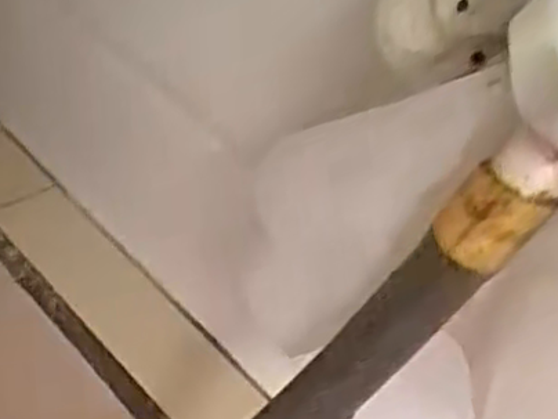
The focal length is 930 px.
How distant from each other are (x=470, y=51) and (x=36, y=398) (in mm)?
363

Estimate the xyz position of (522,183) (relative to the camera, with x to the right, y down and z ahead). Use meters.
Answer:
(0.061, -0.006, 0.248)

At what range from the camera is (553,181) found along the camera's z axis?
9.79 inches

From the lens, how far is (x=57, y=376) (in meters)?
0.531

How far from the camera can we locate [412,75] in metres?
0.286

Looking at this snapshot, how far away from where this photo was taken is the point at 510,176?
0.816 ft

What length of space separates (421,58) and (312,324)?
93mm

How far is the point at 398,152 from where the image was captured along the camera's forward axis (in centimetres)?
27.2

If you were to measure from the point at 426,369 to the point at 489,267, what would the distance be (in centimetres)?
18.9

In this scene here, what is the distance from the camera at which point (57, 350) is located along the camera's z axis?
1.734 feet

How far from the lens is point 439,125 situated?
262 mm

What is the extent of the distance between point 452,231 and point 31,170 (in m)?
0.383

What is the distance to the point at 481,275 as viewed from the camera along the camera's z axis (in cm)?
26.4

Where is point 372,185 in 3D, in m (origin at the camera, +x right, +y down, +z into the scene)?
(0.027, -0.007, 0.279)

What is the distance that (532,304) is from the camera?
266 mm

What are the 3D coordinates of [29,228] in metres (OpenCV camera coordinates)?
(-0.156, 0.012, 0.569)
